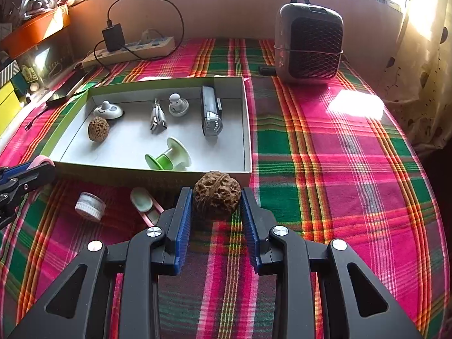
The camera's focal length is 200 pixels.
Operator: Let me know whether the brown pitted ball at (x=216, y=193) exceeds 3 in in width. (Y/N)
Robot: N
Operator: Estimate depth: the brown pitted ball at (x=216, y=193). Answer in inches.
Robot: 4.3
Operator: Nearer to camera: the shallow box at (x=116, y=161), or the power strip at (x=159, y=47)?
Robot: shallow box
